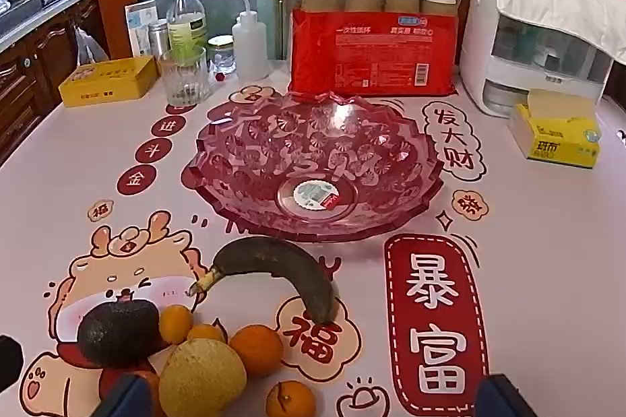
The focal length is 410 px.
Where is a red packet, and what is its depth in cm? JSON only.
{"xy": [372, 56], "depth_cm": 60.2}
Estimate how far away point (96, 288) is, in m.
0.400
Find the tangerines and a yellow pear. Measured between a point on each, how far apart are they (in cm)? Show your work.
Tangerines: pixel (257, 349), depth ≈ 32.4 cm
Yellow pear: pixel (202, 385), depth ≈ 27.0 cm
Difference across the image ≈ 3.5 cm
Depth difference = 32.4 - 27.0 = 5.4 cm
Total distance = √(difference across the image² + depth difference²) = √(3.5² + 5.4²) = 6.4 cm
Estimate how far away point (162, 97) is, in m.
0.669
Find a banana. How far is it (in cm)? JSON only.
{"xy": [275, 271], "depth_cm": 40.6}
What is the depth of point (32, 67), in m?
1.304
